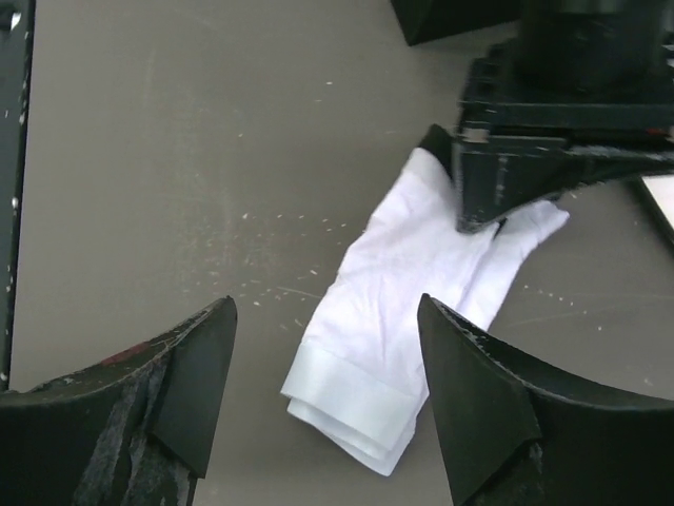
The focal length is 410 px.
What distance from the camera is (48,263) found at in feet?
0.804

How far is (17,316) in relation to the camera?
0.782ft

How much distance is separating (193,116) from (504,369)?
0.835 ft

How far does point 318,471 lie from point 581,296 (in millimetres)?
219

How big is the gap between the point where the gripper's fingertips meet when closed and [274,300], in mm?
119

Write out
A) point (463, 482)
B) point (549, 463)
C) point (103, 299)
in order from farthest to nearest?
point (103, 299) → point (463, 482) → point (549, 463)

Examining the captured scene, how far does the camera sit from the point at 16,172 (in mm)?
249

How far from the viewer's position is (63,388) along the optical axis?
73 mm

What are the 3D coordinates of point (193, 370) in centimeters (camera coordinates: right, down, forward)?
(-3.7, 2.9, 10.5)

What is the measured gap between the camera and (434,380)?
13.0 cm

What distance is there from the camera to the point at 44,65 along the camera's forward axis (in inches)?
10.29

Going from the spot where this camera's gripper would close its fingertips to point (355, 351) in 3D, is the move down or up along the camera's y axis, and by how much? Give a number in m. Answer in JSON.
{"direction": "down", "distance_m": 0.037}

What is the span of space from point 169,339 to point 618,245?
0.326m

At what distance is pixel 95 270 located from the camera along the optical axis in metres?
0.249

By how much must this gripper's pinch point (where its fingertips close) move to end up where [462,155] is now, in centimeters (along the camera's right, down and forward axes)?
(6.9, -7.2, 6.3)

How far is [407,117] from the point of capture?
29.5 cm

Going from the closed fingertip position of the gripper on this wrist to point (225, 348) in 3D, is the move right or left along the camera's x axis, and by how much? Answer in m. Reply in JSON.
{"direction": "left", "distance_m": 0.033}

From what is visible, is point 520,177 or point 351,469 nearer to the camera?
point 520,177

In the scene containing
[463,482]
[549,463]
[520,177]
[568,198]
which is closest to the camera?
[549,463]

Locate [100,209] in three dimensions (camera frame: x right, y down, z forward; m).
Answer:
(-0.147, -0.029, 0.254)

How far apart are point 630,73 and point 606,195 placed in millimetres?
171

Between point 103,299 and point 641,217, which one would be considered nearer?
point 103,299

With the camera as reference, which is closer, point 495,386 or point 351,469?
point 495,386

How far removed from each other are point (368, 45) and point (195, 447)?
0.285 m

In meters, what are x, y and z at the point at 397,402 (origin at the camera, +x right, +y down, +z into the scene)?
(0.036, 0.087, 0.246)

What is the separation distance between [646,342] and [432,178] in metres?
0.200

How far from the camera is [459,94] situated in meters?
0.304
